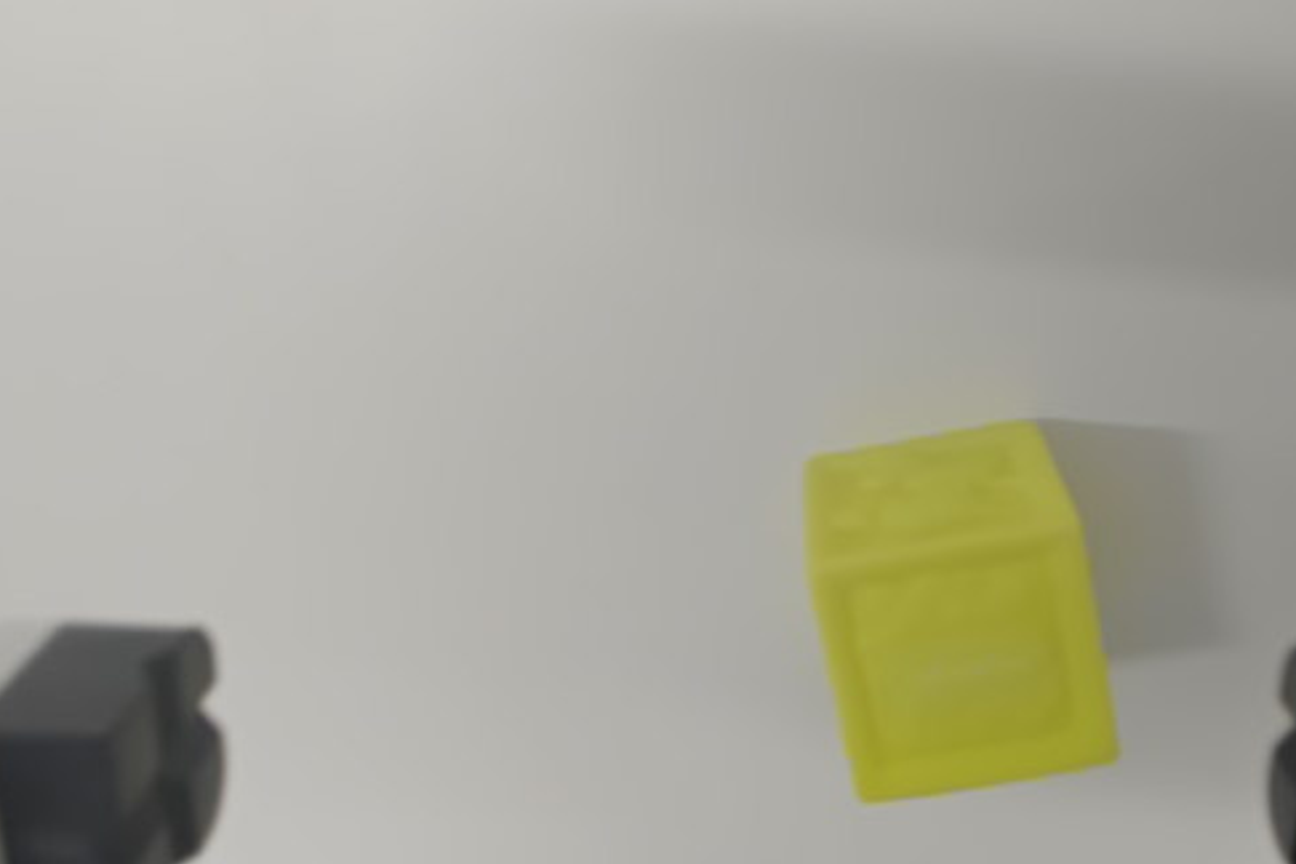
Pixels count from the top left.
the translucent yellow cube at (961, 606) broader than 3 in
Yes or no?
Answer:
No
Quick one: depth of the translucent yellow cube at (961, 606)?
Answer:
0.264 m
